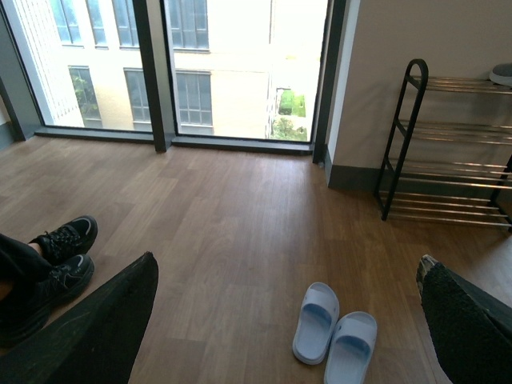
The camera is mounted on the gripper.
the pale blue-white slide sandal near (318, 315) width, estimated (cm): 7.5
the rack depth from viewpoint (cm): 108.3
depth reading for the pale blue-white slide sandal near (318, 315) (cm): 71.5
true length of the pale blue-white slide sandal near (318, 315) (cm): 18.0
